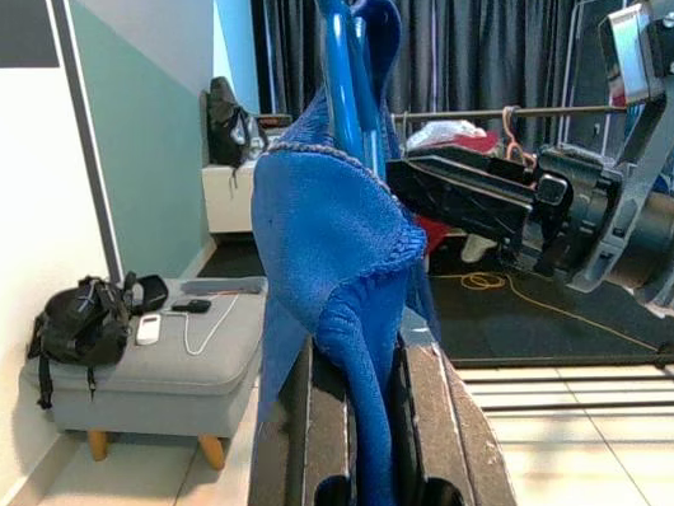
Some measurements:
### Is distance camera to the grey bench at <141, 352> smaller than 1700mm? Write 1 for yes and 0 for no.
1

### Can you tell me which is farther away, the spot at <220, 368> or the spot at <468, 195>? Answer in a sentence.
Comparing the spot at <220, 368> with the spot at <468, 195>, the object at greater depth is the spot at <220, 368>.

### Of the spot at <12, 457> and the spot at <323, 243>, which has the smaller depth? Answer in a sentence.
Looking at the spot at <12, 457> and the spot at <323, 243>, what sits nearer the lens is the spot at <323, 243>.

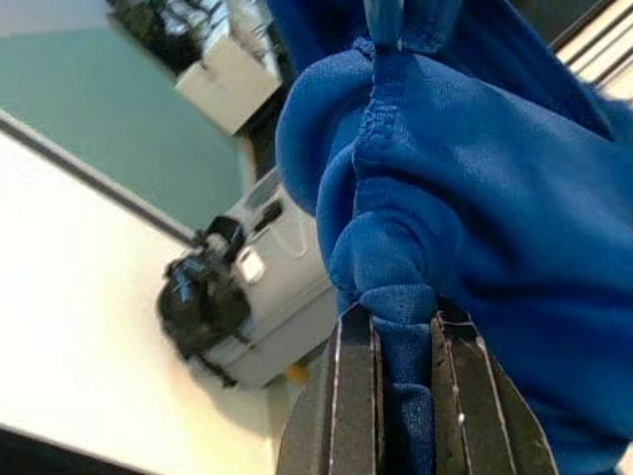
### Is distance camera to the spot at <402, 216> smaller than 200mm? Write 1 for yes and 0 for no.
1

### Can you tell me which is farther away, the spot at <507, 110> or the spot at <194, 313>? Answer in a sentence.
Comparing the spot at <507, 110> with the spot at <194, 313>, the object at greater depth is the spot at <194, 313>.

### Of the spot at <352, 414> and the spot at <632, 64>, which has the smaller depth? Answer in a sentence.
Looking at the spot at <352, 414> and the spot at <632, 64>, what sits nearer the lens is the spot at <352, 414>.

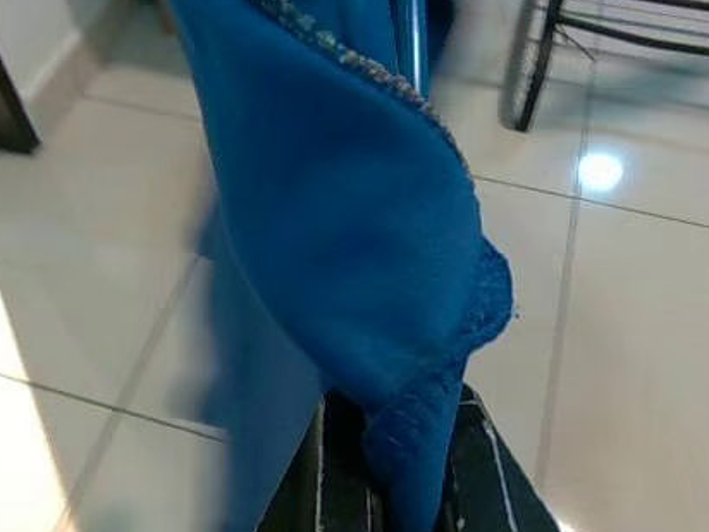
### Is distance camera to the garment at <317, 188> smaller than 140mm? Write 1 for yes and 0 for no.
1

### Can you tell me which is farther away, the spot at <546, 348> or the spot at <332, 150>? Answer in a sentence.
Comparing the spot at <546, 348> with the spot at <332, 150>, the object at greater depth is the spot at <546, 348>.

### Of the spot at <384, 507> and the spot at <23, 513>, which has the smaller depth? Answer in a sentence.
Looking at the spot at <384, 507> and the spot at <23, 513>, what sits nearer the lens is the spot at <384, 507>.

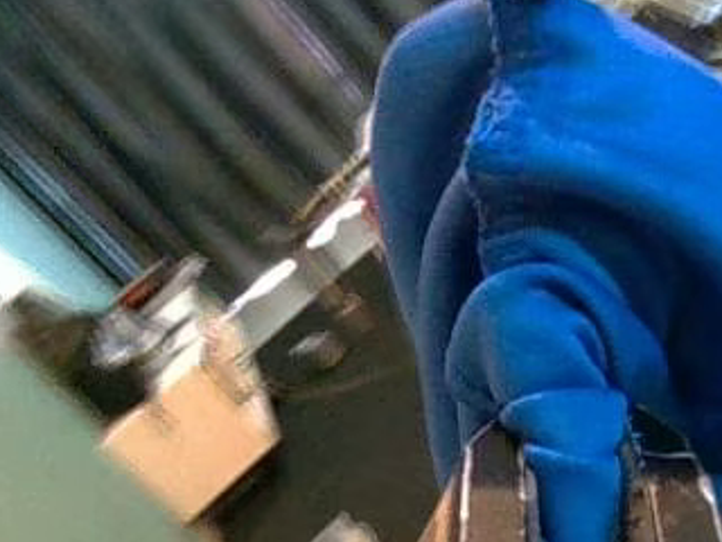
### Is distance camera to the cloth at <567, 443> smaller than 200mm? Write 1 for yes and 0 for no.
1

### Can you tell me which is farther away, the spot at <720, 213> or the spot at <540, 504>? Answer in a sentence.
Comparing the spot at <720, 213> with the spot at <540, 504>, the object at greater depth is the spot at <720, 213>.

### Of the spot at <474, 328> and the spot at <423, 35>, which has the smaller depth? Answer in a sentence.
Looking at the spot at <474, 328> and the spot at <423, 35>, what sits nearer the lens is the spot at <474, 328>.

